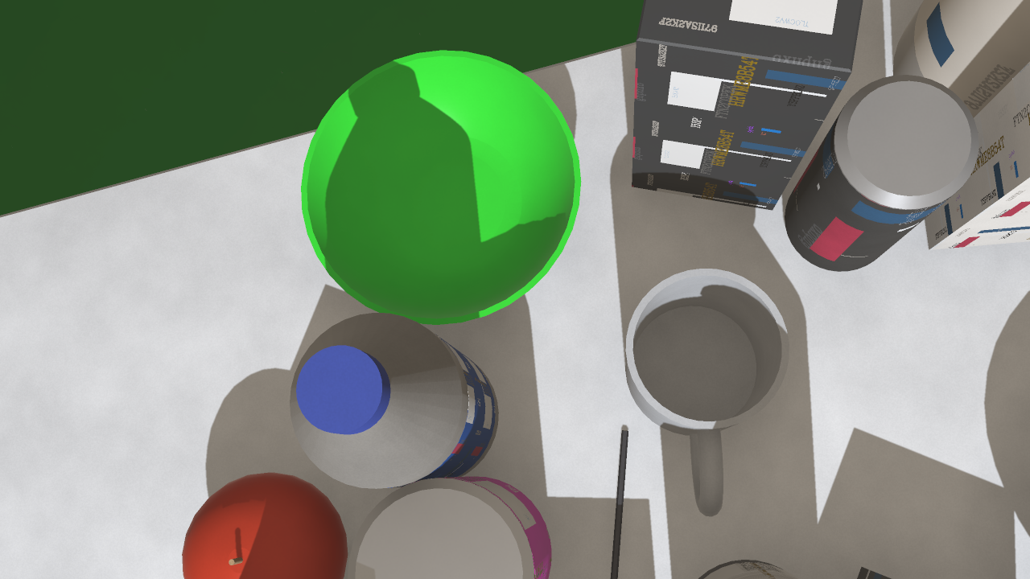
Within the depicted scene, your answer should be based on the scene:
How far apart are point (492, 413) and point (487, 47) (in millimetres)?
1004

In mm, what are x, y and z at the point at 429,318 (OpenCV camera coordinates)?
(-40, 14, 496)

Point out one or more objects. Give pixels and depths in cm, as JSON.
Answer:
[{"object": "bowl", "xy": [441, 186], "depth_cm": 54.5}, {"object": "can", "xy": [881, 171], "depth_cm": 39.3}]

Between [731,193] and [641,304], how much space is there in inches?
4.12

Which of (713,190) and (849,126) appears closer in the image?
(849,126)

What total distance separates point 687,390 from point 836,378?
0.238ft

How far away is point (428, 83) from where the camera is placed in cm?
53.2

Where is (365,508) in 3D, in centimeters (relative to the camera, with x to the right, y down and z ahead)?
(-7.5, 10.9, 52.5)

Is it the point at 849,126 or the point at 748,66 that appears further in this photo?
the point at 849,126

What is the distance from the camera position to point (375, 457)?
0.388m

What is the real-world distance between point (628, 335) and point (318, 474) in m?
0.188

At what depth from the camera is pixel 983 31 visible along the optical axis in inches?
16.67

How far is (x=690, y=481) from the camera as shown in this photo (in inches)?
20.14

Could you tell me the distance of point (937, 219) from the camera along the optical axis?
0.501 m

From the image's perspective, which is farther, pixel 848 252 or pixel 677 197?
pixel 677 197

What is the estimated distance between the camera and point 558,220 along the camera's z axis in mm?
512

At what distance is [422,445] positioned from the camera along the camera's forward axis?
0.395m

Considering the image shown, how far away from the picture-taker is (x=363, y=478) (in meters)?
0.399
